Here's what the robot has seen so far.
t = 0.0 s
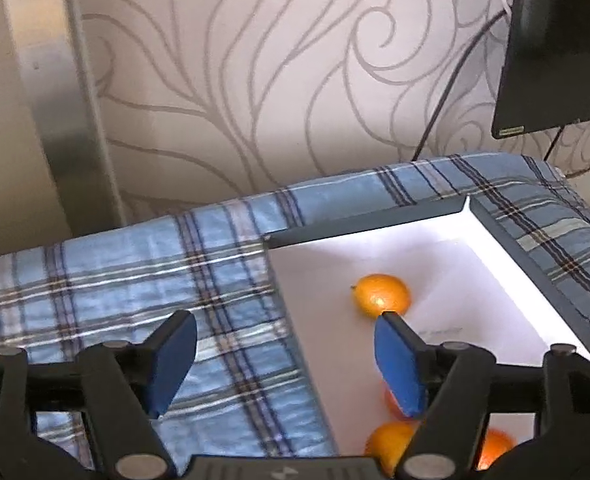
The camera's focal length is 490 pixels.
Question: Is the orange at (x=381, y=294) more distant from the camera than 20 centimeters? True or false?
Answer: true

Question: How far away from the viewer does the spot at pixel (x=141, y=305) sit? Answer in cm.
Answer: 33.8

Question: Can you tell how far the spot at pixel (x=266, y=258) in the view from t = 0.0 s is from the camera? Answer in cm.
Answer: 32.4

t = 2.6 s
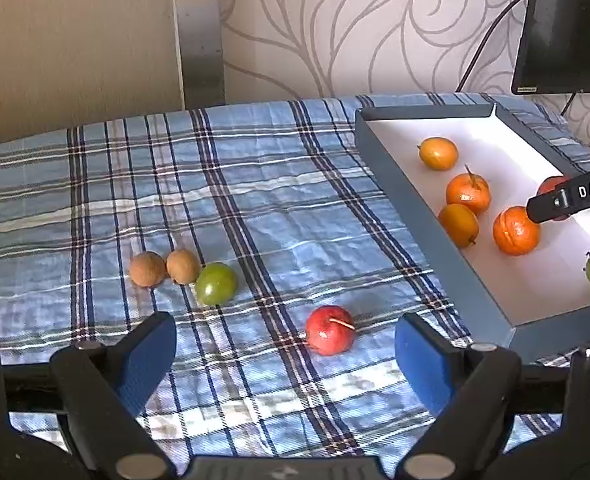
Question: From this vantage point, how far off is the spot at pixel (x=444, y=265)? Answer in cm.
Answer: 32.7

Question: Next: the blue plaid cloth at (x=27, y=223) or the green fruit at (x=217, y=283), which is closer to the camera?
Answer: green fruit

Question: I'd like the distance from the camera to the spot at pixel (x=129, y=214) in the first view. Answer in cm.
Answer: 53.8

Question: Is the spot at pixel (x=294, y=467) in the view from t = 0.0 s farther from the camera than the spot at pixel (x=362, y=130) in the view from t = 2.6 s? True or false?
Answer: false

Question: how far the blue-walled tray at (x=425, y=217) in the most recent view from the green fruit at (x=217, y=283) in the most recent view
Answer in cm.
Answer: 15.5

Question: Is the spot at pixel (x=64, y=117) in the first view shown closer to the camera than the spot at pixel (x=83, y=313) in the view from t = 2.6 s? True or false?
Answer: false

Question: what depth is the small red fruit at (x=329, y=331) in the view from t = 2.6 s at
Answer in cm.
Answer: 27.9

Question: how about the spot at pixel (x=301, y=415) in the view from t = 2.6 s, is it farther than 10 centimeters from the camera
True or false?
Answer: true

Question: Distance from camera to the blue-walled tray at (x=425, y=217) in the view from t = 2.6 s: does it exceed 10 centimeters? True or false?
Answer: true

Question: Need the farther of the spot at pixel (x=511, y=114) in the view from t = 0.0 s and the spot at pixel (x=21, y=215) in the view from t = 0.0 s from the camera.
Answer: spot at pixel (x=511, y=114) in the view from t = 0.0 s

